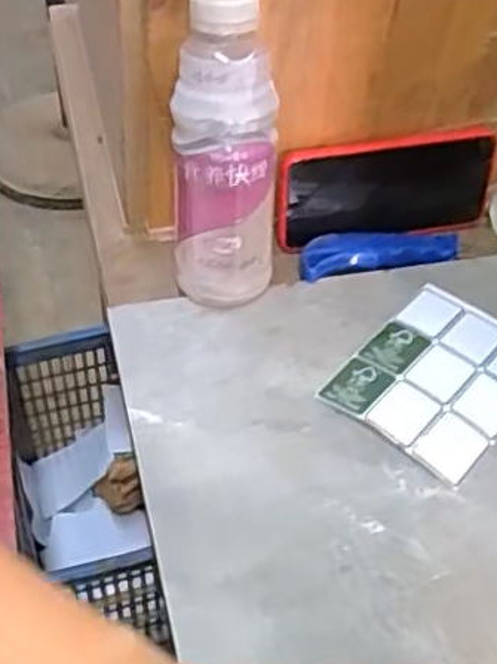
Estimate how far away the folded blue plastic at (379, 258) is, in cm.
61.1
